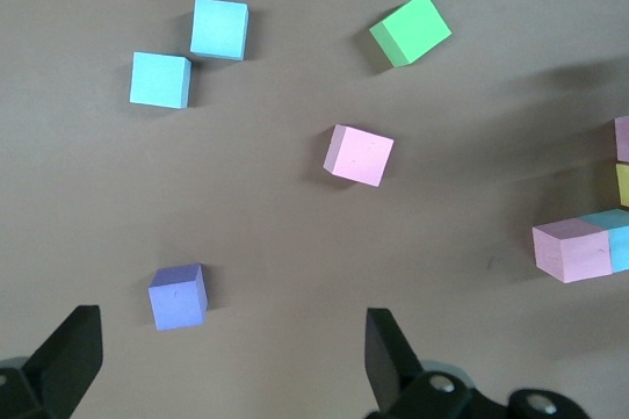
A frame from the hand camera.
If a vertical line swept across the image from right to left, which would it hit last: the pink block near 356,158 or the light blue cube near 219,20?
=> the light blue cube
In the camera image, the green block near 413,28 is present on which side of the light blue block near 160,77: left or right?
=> right
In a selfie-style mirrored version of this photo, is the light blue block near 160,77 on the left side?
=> no
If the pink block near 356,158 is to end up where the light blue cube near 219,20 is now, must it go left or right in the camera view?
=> left
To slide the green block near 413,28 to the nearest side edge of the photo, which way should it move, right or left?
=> right
